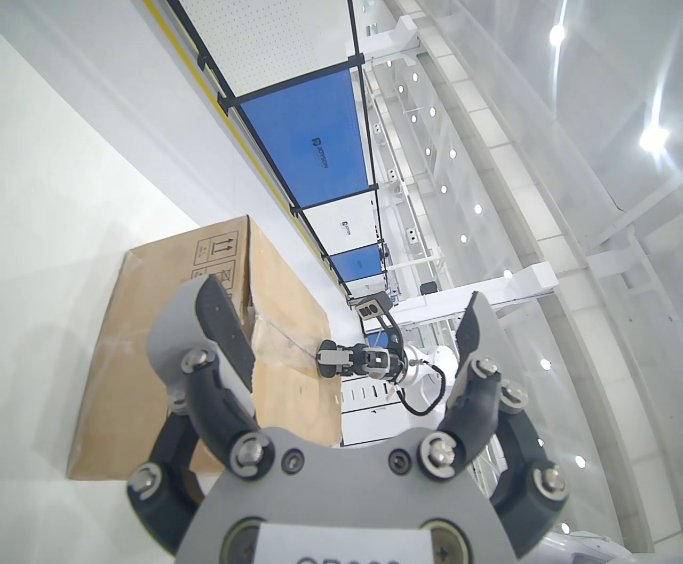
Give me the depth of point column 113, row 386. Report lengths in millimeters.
About 209 mm.

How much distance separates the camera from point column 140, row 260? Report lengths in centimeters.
About 27.1 cm.

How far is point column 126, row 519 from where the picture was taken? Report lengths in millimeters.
About 216 mm.

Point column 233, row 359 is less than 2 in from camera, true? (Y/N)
N.

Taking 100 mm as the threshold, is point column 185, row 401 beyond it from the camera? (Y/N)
N.

